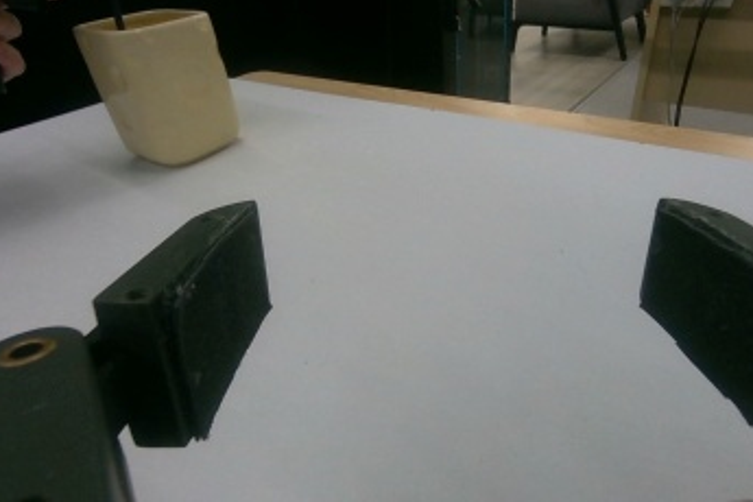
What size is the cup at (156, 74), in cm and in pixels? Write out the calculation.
Real size ≈ 13.7 cm
Edges: (138, 13), (183, 162)
Size in pixels = √((183 − 138)² + (162 − 13)²) = 156 px
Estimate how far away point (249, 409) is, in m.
0.197
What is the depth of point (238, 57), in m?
1.149
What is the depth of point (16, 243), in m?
0.320
